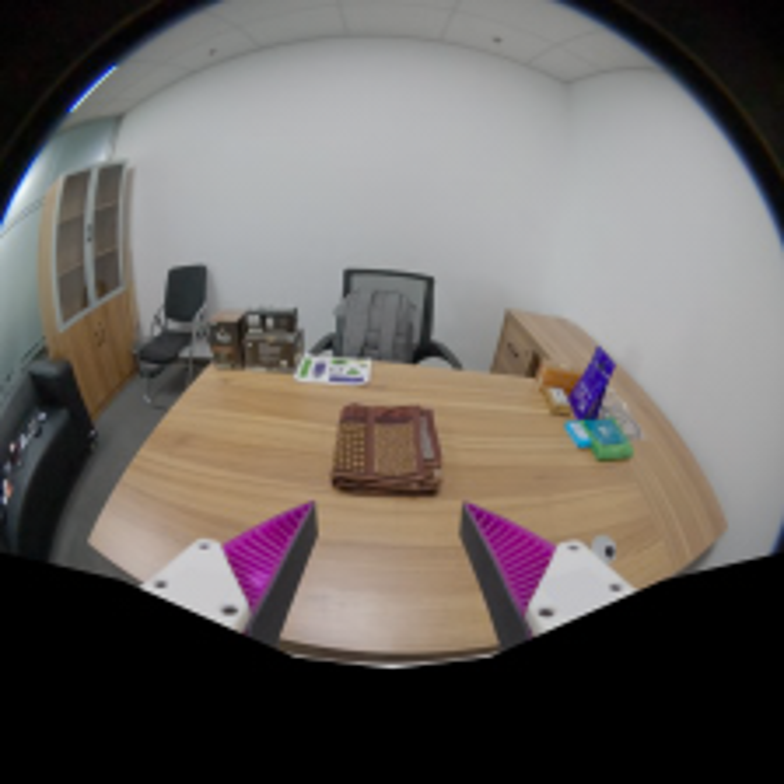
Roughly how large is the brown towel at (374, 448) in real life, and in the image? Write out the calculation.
Actual size: about 18.4 cm
Edges: (337, 448), (439, 448)
Size in the image = 439 - 337 = 102 px
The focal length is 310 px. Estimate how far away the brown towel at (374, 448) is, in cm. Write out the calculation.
Depth = focal length * actual size / size in the image = 310 * 18.4 / 102 = 55.9 cm
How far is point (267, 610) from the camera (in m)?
0.071
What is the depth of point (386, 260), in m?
1.743
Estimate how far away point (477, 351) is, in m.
2.061
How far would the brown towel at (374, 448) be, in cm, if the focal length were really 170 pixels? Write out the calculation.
Depth = focal length * actual size / size in the image = 170 * 18.4 / 102 = 30.7 cm
